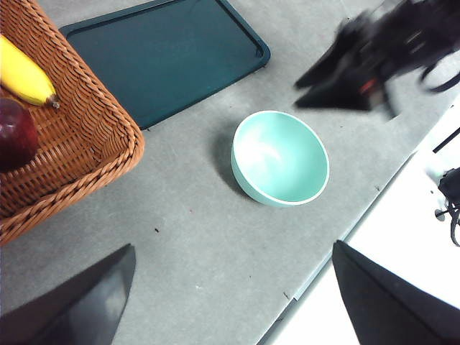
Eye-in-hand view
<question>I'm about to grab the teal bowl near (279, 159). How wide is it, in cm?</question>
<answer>~12.3 cm</answer>
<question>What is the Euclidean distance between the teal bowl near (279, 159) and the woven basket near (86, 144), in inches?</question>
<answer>~9.4 in</answer>
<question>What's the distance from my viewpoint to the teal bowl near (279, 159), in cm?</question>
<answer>~44.1 cm</answer>
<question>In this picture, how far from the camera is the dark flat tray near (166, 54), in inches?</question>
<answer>~17.4 in</answer>
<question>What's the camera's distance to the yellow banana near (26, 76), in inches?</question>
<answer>~12.2 in</answer>
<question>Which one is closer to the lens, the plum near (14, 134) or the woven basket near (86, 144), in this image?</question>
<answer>The plum</answer>
